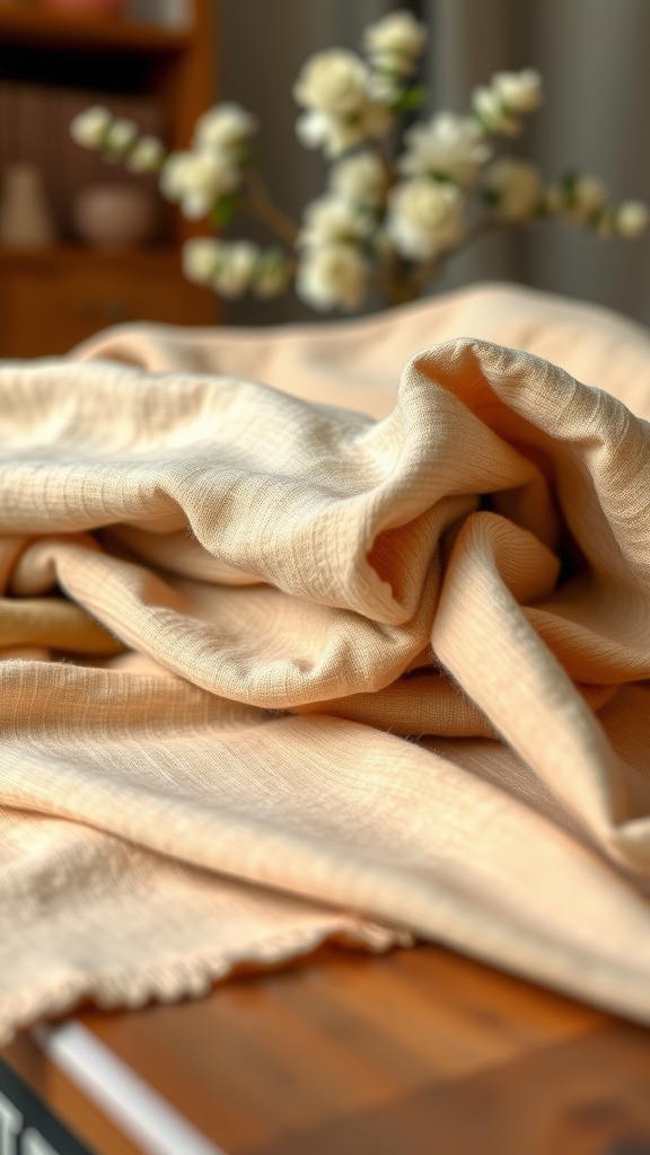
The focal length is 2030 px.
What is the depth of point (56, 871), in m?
0.639
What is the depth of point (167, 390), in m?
0.744
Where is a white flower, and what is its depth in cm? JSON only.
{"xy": [343, 129], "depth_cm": 122.6}
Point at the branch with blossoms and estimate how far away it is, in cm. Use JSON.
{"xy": [367, 177], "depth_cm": 125.9}
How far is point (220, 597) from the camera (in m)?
0.722
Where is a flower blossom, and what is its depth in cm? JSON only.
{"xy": [337, 103], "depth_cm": 121.1}
